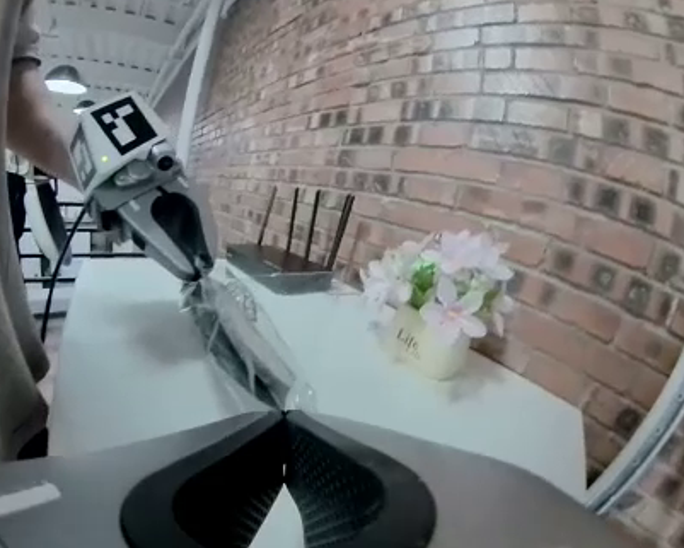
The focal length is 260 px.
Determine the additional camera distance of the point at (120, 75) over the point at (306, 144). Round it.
by 178 cm
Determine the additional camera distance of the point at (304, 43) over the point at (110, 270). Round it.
by 42 cm
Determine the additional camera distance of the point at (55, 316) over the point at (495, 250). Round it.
by 77 cm
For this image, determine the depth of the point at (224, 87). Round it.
The depth is 128 cm.
